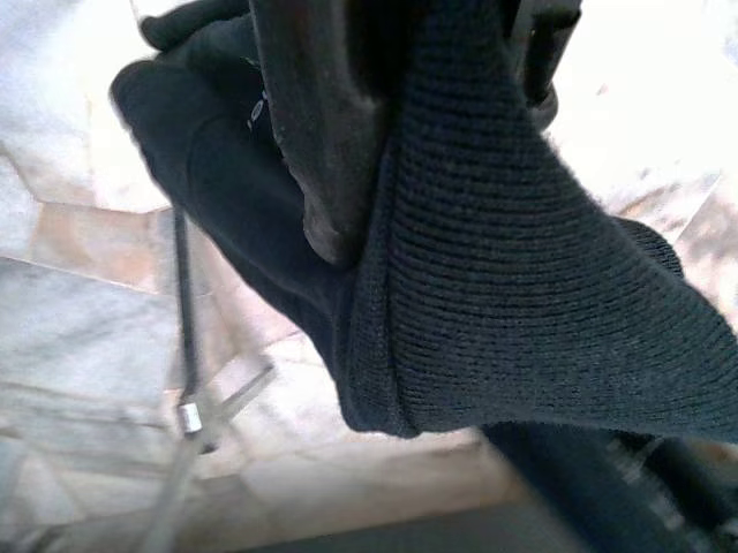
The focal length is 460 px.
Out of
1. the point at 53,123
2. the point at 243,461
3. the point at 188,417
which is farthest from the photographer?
the point at 243,461

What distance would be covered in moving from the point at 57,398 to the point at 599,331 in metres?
1.062

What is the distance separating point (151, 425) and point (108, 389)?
0.118 meters

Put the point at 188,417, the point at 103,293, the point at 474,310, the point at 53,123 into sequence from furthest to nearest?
the point at 103,293, the point at 53,123, the point at 188,417, the point at 474,310

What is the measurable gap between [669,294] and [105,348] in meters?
0.950

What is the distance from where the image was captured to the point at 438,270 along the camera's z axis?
61 mm

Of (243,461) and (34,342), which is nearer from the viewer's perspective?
(34,342)

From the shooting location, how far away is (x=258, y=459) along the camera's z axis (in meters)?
1.034

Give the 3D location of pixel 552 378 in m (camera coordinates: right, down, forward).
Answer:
(0.027, 0.014, 0.066)

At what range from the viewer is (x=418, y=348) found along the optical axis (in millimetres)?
67

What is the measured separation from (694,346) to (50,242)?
874 mm

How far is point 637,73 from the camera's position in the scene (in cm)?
67.8

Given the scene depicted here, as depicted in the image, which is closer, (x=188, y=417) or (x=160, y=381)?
(x=188, y=417)

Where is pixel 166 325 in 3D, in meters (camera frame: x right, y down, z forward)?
(-0.369, 0.074, 0.832)

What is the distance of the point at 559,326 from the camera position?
62 mm

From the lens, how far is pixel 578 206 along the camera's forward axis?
5.7cm

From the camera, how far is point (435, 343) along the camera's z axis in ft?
0.216

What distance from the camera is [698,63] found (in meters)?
0.680

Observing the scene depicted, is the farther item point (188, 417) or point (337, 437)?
point (337, 437)

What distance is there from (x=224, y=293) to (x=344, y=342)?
0.765m

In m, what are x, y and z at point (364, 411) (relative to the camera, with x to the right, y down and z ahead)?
(-0.001, 0.022, 0.081)

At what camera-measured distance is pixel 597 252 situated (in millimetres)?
59

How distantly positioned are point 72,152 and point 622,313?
789 millimetres
